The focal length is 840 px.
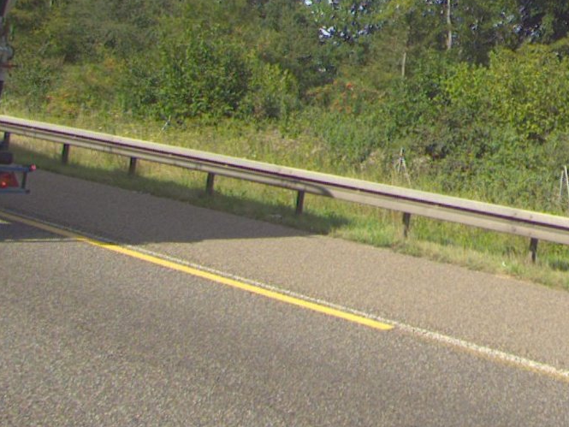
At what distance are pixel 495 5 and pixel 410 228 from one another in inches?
1794

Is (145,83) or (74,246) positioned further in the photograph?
(145,83)

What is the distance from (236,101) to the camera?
26.1 meters

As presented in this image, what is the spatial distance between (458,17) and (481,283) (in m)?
54.8

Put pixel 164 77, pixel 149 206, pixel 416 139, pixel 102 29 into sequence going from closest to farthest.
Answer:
pixel 149 206 < pixel 416 139 < pixel 164 77 < pixel 102 29

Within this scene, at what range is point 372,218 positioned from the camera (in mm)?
13810

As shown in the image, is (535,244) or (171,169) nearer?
(535,244)

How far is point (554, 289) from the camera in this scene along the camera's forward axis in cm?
894

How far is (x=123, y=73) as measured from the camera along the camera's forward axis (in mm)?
33480

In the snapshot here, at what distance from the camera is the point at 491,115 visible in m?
21.7

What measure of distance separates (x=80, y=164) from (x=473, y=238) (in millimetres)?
8040

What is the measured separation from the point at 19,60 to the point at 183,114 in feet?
57.0

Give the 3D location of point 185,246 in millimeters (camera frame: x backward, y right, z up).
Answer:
(-9488, -984, -314)

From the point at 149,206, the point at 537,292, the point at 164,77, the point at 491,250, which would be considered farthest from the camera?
the point at 164,77

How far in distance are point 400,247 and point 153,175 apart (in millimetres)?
7979

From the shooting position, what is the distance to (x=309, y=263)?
9049 millimetres

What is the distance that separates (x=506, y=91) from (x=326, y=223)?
40.9ft

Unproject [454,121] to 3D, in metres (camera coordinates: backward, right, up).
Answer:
(-21.82, 4.43, 2.30)

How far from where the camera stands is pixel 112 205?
12.2 metres

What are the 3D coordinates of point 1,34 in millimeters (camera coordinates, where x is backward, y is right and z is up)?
(-8532, -2520, 1603)

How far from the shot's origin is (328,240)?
10940mm

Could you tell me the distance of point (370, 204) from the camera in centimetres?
1152

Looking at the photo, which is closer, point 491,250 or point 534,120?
point 491,250
